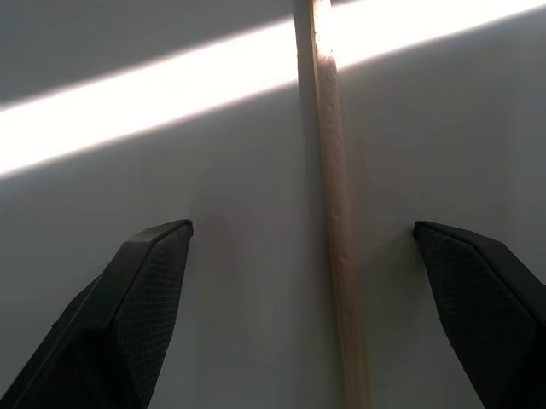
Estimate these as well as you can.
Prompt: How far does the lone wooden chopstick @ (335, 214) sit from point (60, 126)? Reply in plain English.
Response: From point (60, 126) to the lone wooden chopstick @ (335, 214) it is 9.7 centimeters.

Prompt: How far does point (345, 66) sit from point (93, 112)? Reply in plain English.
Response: From point (93, 112) to point (345, 66) it is 8.6 centimeters.

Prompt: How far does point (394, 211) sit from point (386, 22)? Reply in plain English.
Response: From point (386, 22) to point (394, 211) it is 6.3 centimeters.

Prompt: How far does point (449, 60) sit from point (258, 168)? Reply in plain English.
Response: From point (258, 168) to point (449, 60) it is 7.1 centimeters.

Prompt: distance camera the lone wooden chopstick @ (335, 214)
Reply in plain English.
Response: The lone wooden chopstick @ (335, 214) has a depth from the camera of 10.2 centimeters.

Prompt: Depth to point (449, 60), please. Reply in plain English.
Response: Looking through the camera, point (449, 60) is about 10.8 centimeters away.

